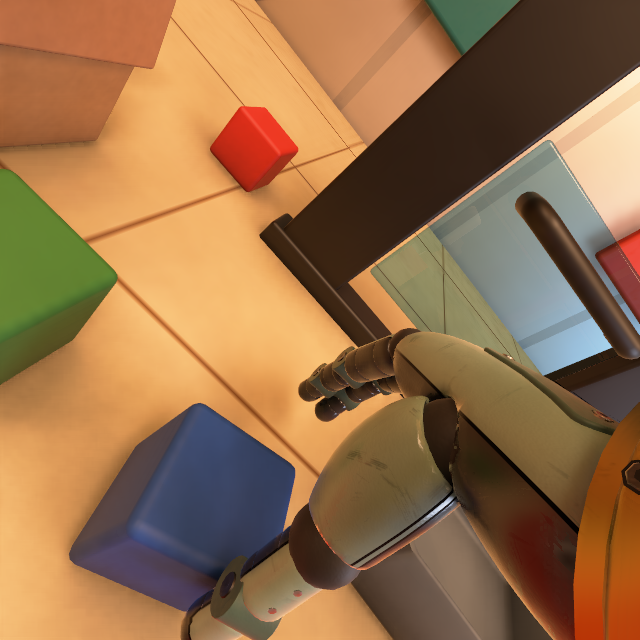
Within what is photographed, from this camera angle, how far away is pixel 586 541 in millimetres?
41

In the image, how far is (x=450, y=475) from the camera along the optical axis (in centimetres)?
7.1

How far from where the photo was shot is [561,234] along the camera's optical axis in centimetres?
21.4

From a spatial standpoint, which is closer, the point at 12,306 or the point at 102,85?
the point at 12,306

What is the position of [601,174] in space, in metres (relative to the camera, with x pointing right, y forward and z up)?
(0.611, 0.782, 0.316)

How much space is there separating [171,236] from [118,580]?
17.9 cm

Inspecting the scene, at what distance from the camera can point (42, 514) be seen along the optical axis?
0.119m

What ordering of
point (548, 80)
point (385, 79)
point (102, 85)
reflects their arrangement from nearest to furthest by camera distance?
1. point (102, 85)
2. point (548, 80)
3. point (385, 79)

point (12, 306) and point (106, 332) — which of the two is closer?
point (12, 306)

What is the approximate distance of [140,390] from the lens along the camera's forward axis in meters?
0.164

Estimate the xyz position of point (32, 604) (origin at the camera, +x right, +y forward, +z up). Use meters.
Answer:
(-0.086, 0.107, -0.085)

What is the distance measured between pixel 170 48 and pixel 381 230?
0.986 feet

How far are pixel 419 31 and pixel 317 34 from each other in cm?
22.2

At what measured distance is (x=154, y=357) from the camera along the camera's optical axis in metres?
0.177

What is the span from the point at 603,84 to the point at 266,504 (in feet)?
0.907

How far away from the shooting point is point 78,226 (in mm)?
184

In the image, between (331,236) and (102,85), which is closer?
(102,85)

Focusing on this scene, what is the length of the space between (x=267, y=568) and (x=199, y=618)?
1.10 inches

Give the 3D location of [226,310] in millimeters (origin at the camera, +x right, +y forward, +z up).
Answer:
(-60, 231, 6)

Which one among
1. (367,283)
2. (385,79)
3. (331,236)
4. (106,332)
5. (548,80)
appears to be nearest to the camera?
(106,332)

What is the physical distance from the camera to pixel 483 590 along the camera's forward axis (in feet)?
0.893

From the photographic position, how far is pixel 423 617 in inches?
6.94

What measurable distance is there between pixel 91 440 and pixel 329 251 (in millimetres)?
211
